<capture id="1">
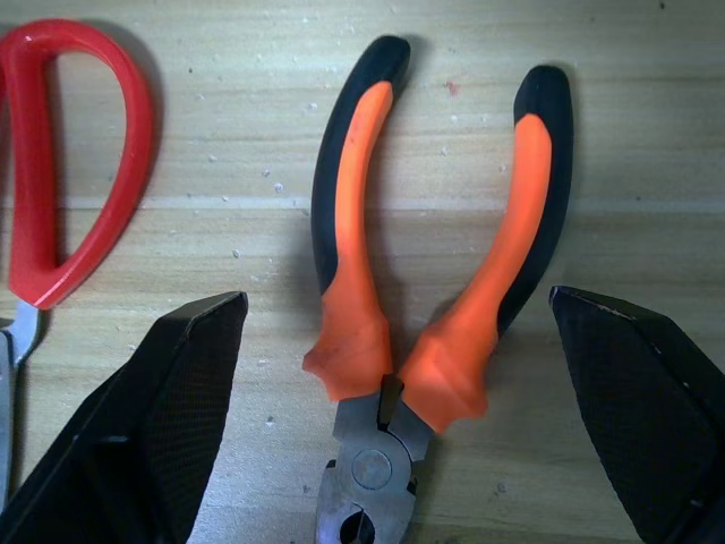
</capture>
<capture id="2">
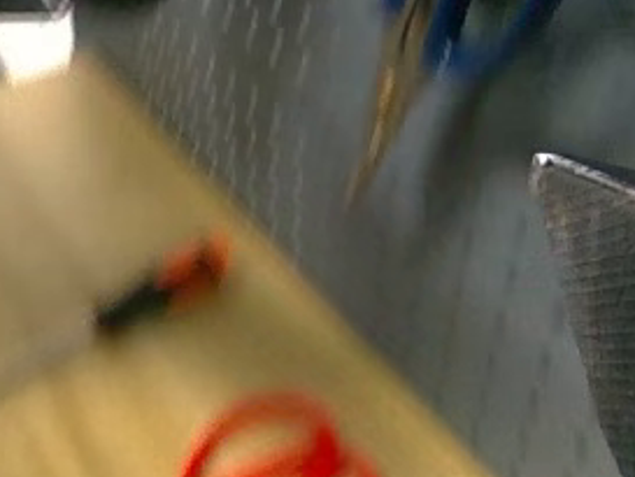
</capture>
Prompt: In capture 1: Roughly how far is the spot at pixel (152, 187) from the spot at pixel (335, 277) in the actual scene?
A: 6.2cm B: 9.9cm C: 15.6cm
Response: A

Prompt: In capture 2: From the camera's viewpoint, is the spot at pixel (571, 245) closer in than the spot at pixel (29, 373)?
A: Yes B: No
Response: A

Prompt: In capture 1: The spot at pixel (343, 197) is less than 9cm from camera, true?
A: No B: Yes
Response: A

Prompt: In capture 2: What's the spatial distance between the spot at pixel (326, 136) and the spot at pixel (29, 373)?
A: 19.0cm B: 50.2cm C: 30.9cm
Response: A

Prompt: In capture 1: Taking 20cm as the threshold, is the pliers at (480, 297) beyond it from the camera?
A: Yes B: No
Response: B

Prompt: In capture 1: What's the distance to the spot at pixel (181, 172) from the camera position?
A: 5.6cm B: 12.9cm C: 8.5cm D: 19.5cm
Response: B

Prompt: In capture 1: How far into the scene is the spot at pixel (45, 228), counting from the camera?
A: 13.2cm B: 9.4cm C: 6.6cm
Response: A

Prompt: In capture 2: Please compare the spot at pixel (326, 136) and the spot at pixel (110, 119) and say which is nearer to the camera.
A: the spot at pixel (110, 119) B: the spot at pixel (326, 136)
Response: B

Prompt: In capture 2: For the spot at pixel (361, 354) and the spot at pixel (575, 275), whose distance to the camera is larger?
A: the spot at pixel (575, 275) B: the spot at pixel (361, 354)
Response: B

